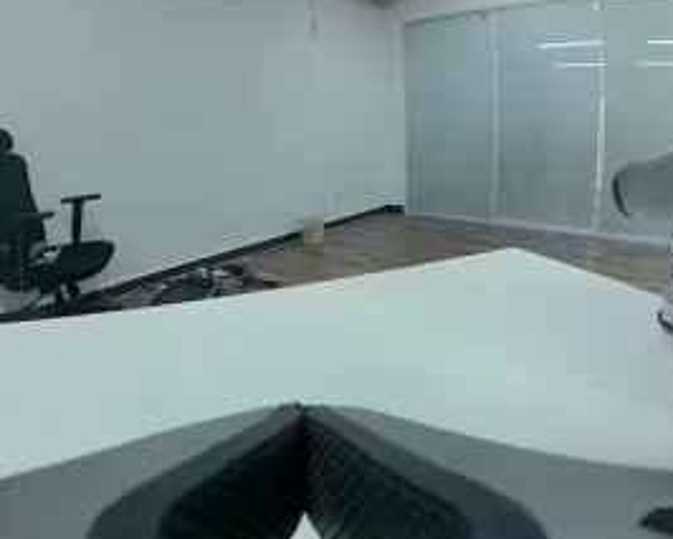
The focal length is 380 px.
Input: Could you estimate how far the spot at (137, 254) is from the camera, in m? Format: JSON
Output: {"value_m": 2.38}
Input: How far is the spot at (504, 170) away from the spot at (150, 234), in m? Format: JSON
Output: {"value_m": 3.53}
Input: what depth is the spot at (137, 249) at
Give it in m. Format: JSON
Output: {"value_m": 2.37}
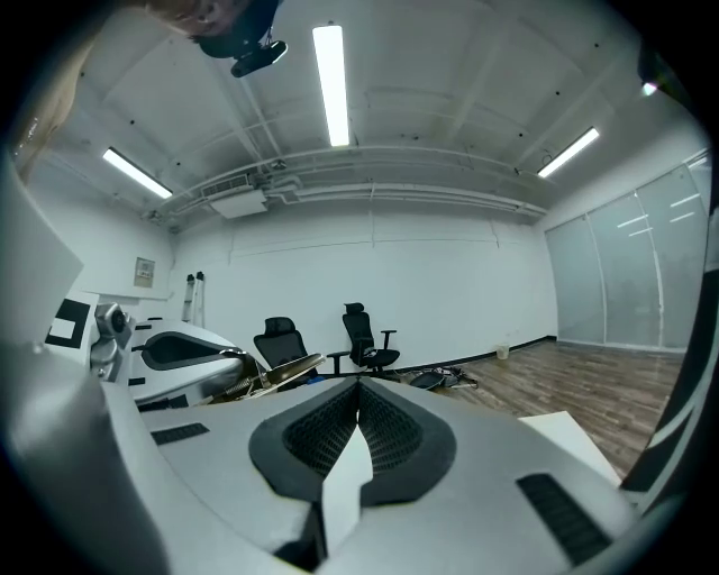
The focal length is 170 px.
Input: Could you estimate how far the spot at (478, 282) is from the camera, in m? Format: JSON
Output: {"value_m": 2.58}
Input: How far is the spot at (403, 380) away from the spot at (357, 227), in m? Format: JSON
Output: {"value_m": 2.38}
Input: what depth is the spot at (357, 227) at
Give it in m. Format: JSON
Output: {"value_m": 2.59}
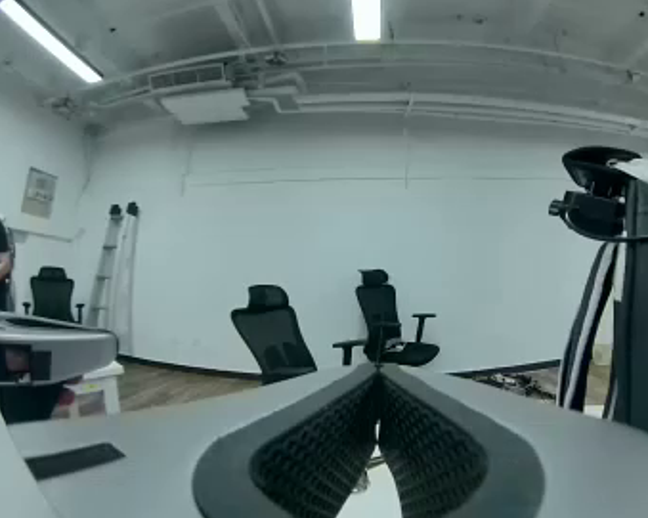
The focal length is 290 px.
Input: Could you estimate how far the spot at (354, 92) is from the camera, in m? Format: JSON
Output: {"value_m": 2.39}
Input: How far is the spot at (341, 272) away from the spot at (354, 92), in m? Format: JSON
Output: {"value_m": 1.72}
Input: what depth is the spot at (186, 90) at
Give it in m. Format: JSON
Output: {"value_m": 2.52}
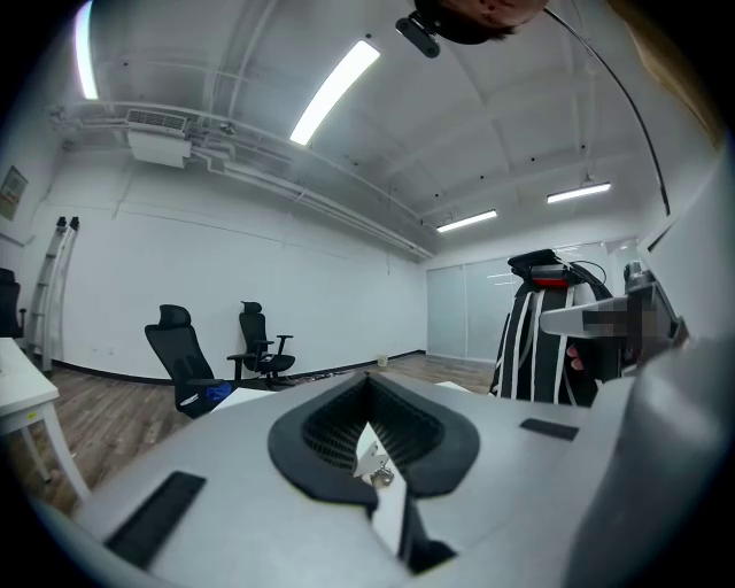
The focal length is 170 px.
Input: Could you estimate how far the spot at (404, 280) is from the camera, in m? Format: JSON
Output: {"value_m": 4.43}
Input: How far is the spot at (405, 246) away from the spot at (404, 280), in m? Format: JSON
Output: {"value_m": 0.91}
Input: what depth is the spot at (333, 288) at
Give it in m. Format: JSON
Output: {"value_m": 2.99}
